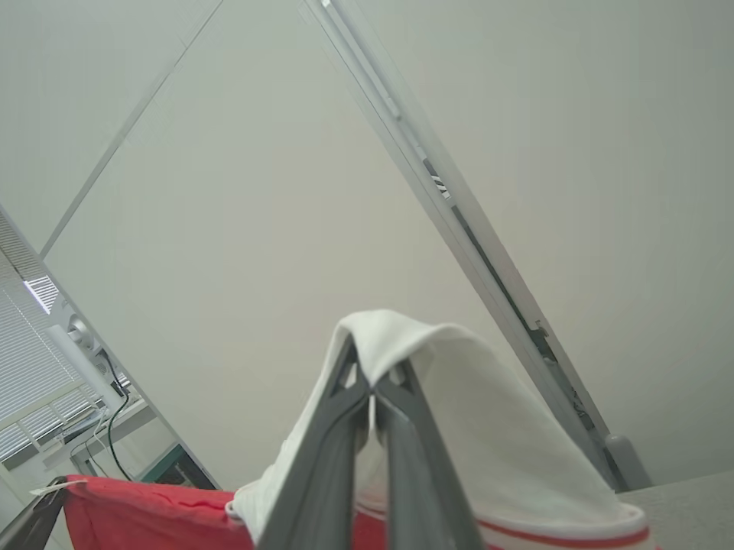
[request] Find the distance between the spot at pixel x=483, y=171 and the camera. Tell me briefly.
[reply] I'd say 0.589 m.
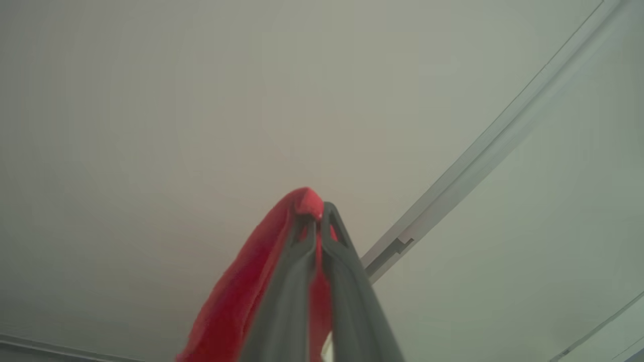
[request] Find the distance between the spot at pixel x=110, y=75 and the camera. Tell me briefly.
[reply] I'd say 0.193 m.
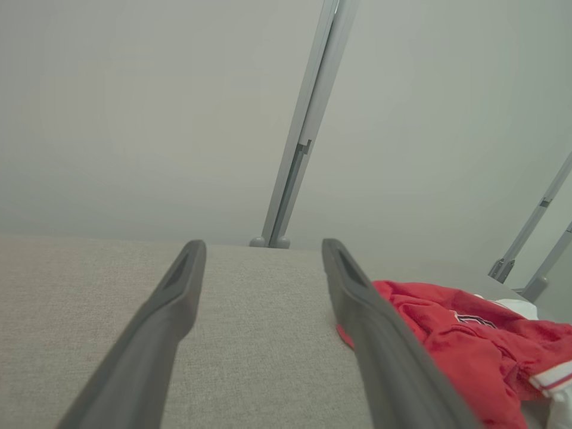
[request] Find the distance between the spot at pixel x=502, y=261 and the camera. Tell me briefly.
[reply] I'd say 1.193 m.
